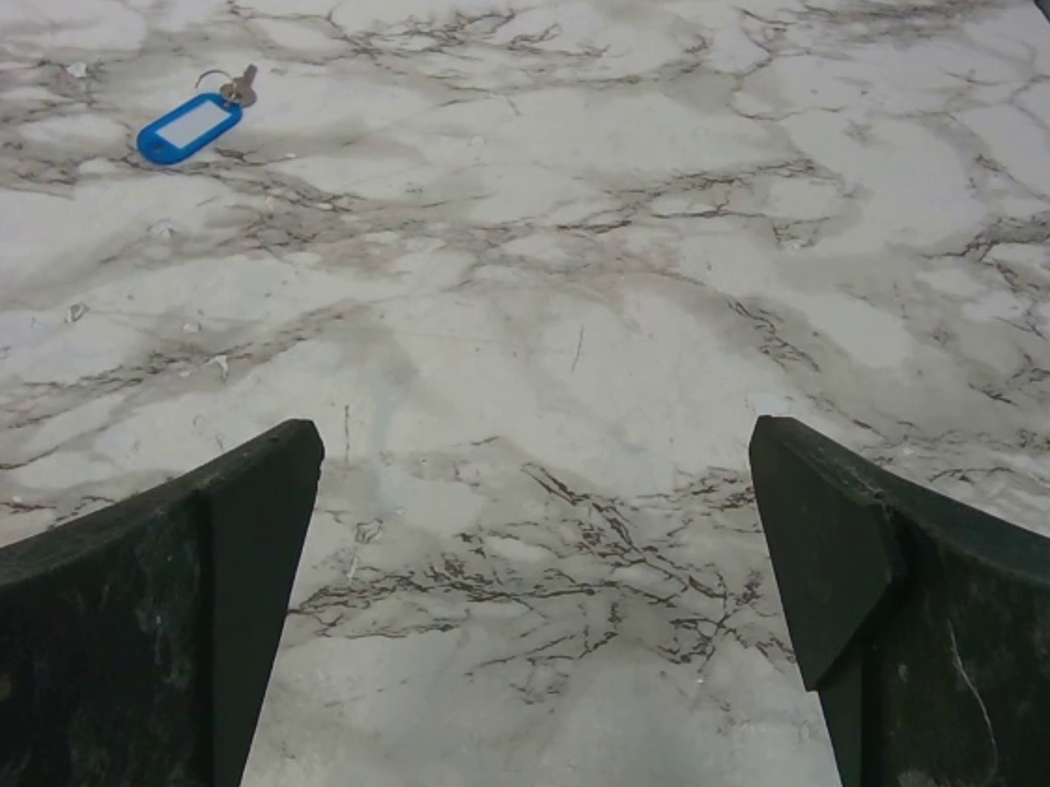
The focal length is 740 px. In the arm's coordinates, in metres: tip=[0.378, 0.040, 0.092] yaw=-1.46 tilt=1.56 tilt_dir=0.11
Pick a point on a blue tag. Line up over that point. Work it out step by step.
Blue tag: at (204, 118)
Going straight down, the gripper lands at: (525, 580)
Gap right in the image ≈ -0.144 m
Gap up in the image ≈ 0.198 m
Image right, in the arm's axes = (cos(yaw), sin(yaw)) = (cos(-1.46), sin(-1.46)) = (0.111, -0.994)
Image up, in the arm's axes = (-sin(yaw), cos(yaw)) = (0.994, 0.111)
Move = gap right · image right + gap up · image up = -0.144 · (0.111, -0.994) + 0.198 · (0.994, 0.111) = (0.181, 0.165) m
Goal = tip + move = (0.378, 0.040) + (0.181, 0.165) = (0.559, 0.205) m
Distance to move = √(0.181² + 0.165²) = 0.245 m
Lined up already (within 0.02 m)? 0.245 ≥ 0.02, so no
